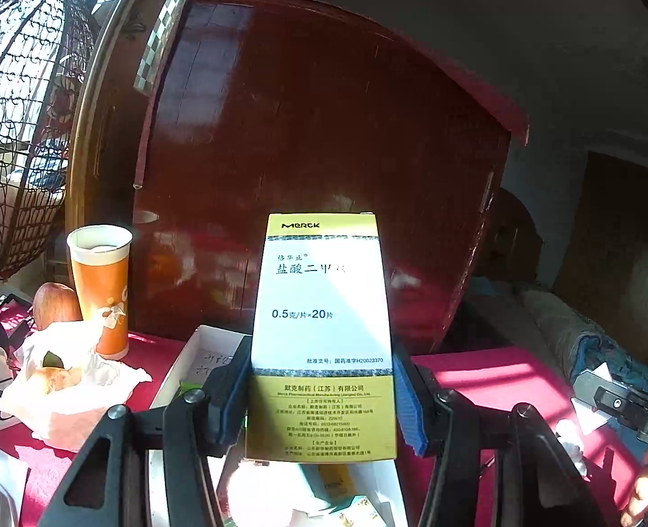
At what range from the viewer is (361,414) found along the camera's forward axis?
89 millimetres

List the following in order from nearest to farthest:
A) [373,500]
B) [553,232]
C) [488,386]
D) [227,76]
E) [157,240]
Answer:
[373,500] → [227,76] → [157,240] → [488,386] → [553,232]

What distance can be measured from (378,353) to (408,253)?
33.3 cm

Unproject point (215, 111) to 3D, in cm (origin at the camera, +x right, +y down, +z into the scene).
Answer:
(-13.0, -18.4, 27.9)

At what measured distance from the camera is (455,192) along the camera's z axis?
392 mm

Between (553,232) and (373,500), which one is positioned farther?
(553,232)

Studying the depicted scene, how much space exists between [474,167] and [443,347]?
353 millimetres

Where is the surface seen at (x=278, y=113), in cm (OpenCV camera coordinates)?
(-5.4, -18.2, 29.9)

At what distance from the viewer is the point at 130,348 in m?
0.317

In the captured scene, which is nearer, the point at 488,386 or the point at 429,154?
the point at 429,154

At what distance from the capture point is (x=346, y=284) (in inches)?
4.60

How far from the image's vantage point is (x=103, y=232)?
267mm

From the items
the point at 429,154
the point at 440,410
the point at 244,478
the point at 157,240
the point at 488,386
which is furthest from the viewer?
the point at 488,386

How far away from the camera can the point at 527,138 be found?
36.1 cm

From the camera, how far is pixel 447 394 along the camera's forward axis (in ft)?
0.245

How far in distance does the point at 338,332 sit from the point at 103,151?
16.24 inches

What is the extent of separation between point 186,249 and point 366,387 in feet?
1.035

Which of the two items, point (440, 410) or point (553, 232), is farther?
point (553, 232)

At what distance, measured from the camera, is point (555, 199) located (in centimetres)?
229.1

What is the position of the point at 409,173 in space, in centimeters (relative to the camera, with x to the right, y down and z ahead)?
(12.0, -12.7, 36.4)

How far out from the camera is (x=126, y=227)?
306 mm

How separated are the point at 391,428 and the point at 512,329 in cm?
158.6

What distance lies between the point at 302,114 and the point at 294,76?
0.172 feet
